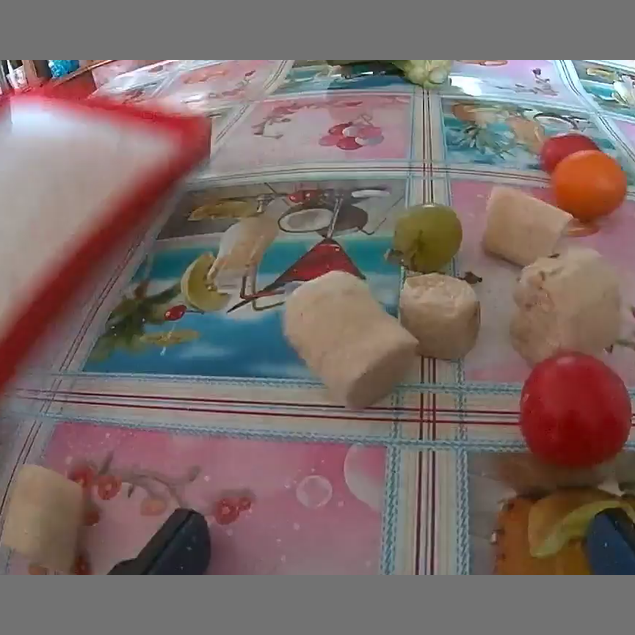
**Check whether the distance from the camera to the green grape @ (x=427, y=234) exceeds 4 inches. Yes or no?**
Yes.

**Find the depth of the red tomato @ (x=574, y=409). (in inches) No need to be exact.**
4 inches.

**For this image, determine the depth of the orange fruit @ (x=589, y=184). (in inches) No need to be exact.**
7 inches.

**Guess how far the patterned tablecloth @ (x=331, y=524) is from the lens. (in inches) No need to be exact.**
4 inches.

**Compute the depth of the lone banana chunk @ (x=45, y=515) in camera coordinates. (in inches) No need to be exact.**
4 inches.

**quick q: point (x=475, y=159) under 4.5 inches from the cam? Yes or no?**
No.

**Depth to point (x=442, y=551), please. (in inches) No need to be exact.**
4 inches.

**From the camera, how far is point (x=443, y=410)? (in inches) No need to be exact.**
5 inches.

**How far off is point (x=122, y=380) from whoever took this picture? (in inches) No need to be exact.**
6 inches.

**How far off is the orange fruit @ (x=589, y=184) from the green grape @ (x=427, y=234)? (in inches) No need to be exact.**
3 inches.

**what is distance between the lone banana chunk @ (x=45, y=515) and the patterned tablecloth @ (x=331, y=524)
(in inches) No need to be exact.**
3 inches.

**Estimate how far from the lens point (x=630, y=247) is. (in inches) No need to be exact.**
7 inches.

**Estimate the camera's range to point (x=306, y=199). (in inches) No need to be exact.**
9 inches.

